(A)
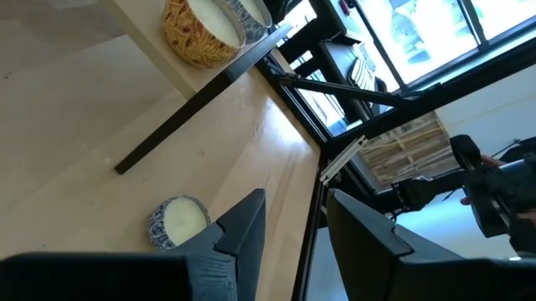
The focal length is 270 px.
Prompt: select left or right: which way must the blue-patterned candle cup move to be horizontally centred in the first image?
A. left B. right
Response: B

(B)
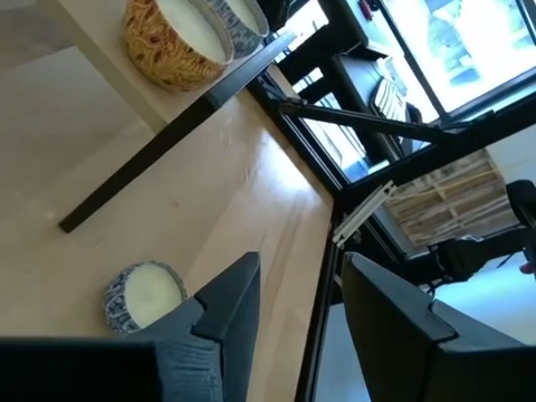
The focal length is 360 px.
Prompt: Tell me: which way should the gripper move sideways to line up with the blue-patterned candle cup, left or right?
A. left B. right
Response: A

